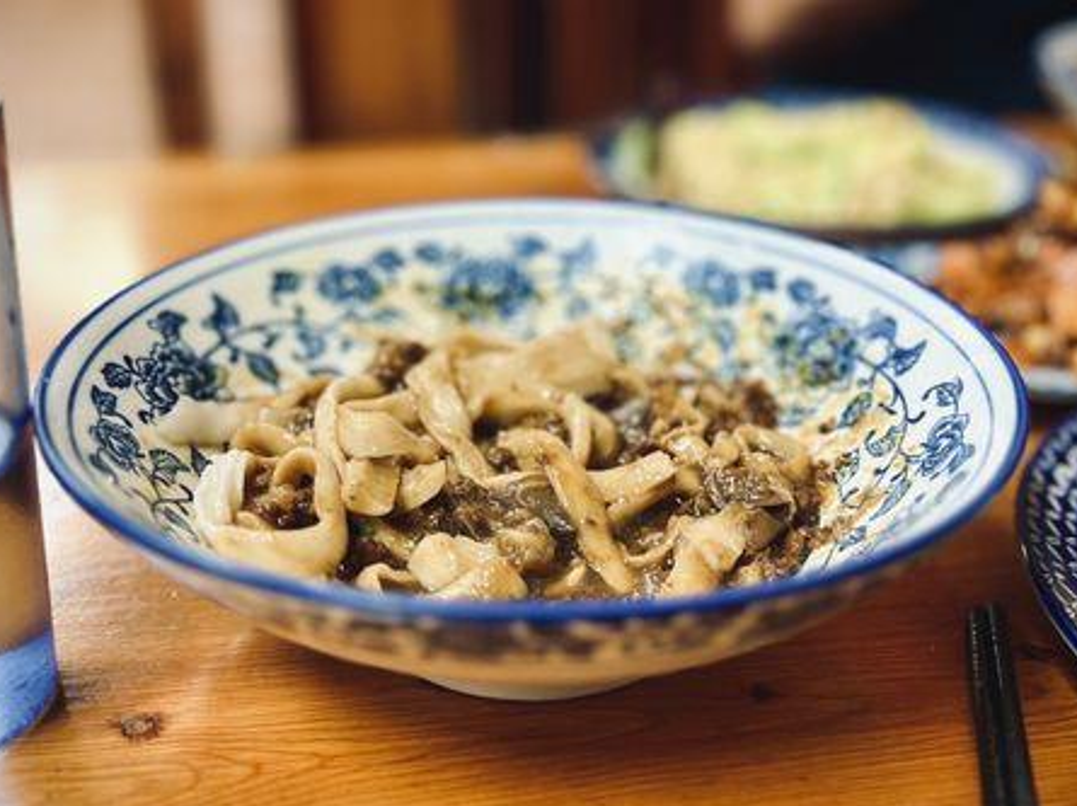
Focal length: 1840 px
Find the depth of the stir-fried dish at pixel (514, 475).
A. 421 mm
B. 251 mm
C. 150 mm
A

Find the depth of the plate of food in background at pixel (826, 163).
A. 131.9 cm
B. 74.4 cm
B

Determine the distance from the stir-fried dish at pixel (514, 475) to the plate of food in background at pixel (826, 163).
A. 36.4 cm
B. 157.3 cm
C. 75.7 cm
A

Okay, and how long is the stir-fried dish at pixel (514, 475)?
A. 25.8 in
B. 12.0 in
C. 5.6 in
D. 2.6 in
C

